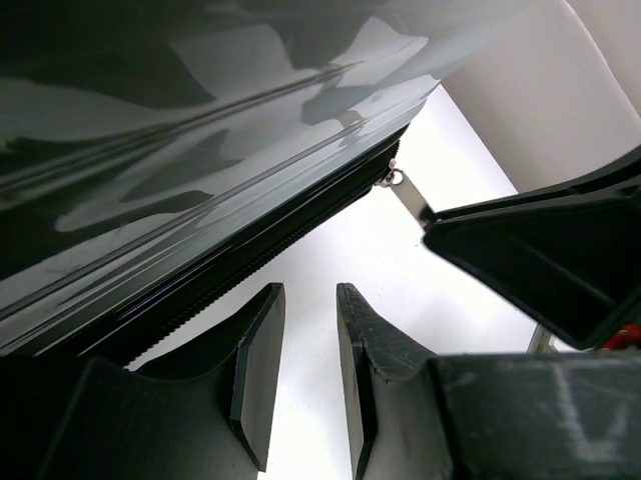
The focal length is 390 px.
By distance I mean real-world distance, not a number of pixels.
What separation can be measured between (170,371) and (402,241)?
299mm

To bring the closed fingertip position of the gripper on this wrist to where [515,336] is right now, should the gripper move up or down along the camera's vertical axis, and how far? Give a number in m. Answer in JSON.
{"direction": "down", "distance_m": 0.083}

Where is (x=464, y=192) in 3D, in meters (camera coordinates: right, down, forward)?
(0.154, -0.054, 0.446)

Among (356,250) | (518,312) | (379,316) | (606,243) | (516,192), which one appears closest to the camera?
(379,316)

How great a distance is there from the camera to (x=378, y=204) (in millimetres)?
345

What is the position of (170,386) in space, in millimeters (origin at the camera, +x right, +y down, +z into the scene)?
(-18, 16, 43)

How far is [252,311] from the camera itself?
0.355 ft

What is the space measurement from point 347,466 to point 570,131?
491 millimetres

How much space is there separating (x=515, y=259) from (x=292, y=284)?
143 mm

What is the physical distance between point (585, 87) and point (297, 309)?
0.456 meters

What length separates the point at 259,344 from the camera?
97 millimetres

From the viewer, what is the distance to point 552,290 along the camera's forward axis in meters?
0.173

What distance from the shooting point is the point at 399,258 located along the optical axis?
0.338 metres

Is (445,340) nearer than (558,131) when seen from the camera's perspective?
Yes

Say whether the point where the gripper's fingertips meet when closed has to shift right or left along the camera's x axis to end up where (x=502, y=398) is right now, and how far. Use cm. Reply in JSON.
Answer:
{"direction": "right", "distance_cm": 1.9}

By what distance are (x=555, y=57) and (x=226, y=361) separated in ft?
1.829

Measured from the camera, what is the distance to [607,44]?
443 millimetres

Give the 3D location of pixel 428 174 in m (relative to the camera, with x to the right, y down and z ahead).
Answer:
(0.105, -0.069, 0.412)

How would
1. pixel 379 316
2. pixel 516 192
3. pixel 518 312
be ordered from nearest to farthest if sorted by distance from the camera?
pixel 379 316 → pixel 518 312 → pixel 516 192

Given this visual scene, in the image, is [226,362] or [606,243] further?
[606,243]

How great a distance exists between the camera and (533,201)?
183mm

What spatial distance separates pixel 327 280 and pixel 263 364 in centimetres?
18.3

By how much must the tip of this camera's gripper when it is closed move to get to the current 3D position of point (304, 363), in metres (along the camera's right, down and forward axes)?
(-0.010, 0.064, 0.103)

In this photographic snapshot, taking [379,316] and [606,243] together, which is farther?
[606,243]

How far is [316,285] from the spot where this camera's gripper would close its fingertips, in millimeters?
129

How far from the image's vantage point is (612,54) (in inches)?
17.49

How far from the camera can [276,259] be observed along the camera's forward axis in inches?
10.46
